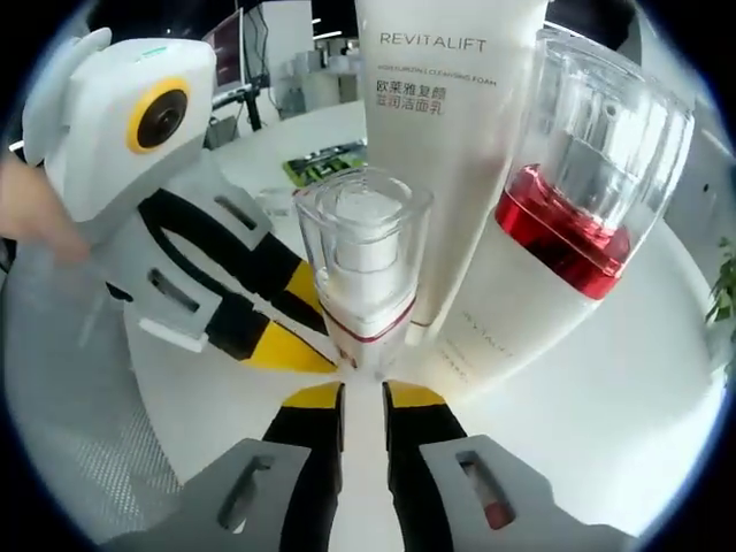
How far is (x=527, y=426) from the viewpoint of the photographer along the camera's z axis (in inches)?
4.37

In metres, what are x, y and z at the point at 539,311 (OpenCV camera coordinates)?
(0.043, 0.008, 0.048)

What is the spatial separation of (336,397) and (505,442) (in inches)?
4.53

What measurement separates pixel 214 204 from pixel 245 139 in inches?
20.73

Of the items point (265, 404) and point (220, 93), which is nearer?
point (265, 404)

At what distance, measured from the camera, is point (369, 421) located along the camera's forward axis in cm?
12.6

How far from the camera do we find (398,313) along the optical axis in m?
0.08

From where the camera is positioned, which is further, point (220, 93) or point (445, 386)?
point (220, 93)

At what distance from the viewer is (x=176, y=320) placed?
0.07 meters

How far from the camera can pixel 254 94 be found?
0.51 m

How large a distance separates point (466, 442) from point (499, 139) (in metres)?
0.09

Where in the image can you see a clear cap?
(359, 266)

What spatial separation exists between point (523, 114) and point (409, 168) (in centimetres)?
4.0

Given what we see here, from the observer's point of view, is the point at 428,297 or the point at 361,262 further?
the point at 428,297

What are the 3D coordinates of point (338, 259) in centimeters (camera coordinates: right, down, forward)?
(-0.6, -0.4, 6.0)

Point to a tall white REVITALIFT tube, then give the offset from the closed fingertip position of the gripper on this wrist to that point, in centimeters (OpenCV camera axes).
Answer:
(444, 138), offset (1.2, -9.5, -6.9)

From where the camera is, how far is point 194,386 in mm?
134

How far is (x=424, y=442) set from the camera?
62 mm

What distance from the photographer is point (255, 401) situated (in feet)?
0.43
